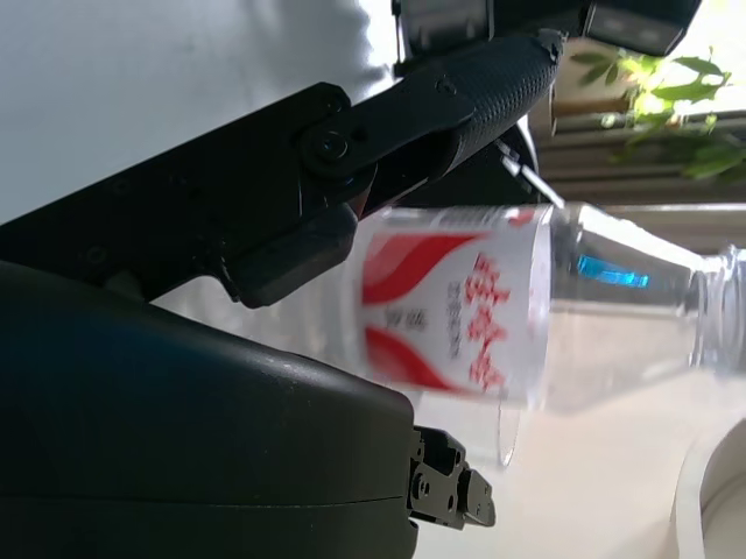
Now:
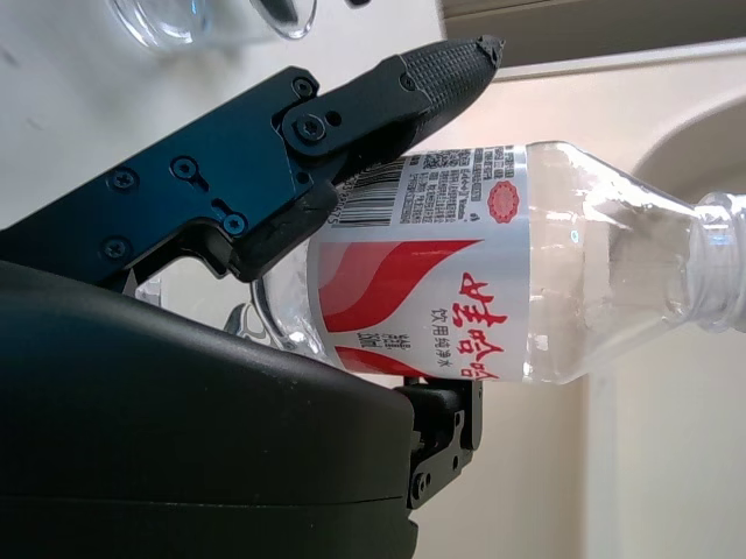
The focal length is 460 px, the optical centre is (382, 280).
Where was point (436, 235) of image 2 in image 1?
moved
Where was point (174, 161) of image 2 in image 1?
on the gripper
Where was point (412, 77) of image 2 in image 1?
moved
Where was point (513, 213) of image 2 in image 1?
moved
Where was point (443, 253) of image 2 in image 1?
moved
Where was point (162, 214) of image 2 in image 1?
on the gripper
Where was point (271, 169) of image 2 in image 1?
moved
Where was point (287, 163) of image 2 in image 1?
moved
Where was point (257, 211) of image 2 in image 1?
moved
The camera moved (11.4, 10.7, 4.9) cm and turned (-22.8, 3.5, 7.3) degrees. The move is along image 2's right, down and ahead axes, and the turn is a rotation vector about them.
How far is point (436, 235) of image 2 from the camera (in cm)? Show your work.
Same point in image 1: it moved, so can't triangulate
Estimated depth ≈ 9.6 cm
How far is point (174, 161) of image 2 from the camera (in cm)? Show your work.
Same point in image 1: it moves with the camera, so can't triangulate
Estimated depth ≈ 7.5 cm
